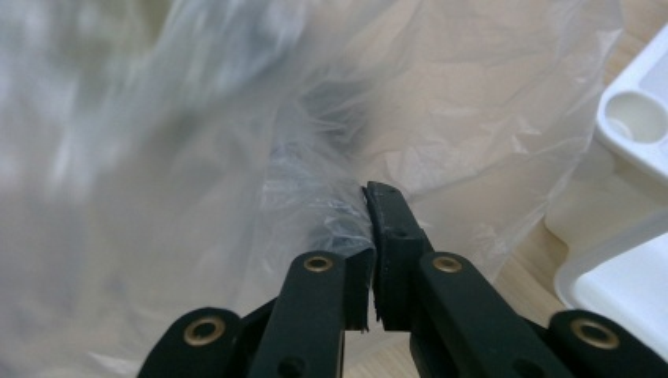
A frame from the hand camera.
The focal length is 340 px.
Tell me how far it is between pixel 432,281 and pixel 44,348. (Unit: cm) Number only. 19.1
Tell me the distance from the viewpoint to pixel 615,107. (Unit: cm) Number only. 10.3
What is the distance between pixel 635,279 and pixel 597,211, measured point to point? (Unit: cm) Number only. 4.6
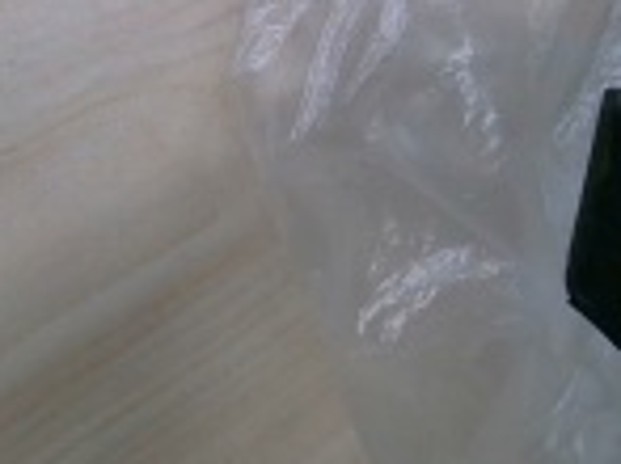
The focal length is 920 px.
Tell me how far it is between pixel 492,280 and pixel 234,111. (Unit: cm) Number only. 5.4
Tell me the distance from the viewpoint to pixel 513,242. (Unit: cm) Number only. 17.5
What is the distance between pixel 424,318 and pixel 27,213, measured point to point? (Unit: cm) Number only. 7.2
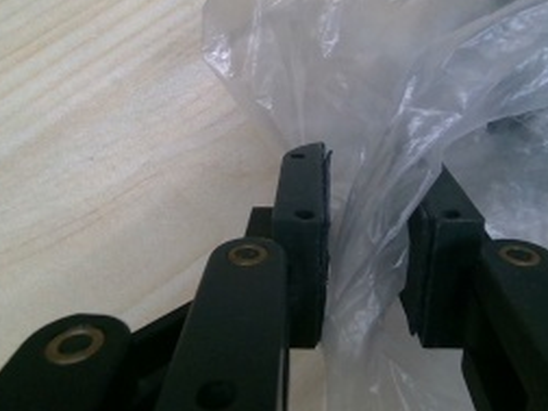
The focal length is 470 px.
Tell me how far it is between pixel 277,75 and pixel 172,177. (Unit: cm) Number only. 4.5
Tell me the distance from the viewpoint to pixel 516,198. (Unit: cm) Number only. 12.7
What is the distance between pixel 118,162 and pixel 116,277, measured point to point? (Unit: cm) Number only. 3.5
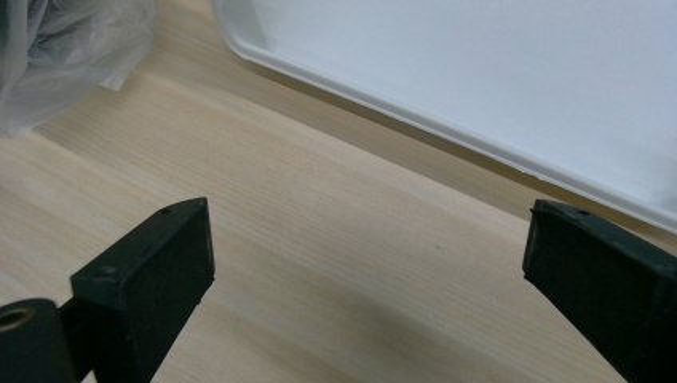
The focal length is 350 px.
Tell me how far it is between pixel 310,45 and pixel 623,208. (Unit: cm) Number only. 17.6
Tell me the distance from the viewpoint to pixel 102,241. (Unit: cm) Number only. 15.3
What is the distance between pixel 540,348 and pixel 297,93, measured point to point? (Unit: cm) Number only. 16.0
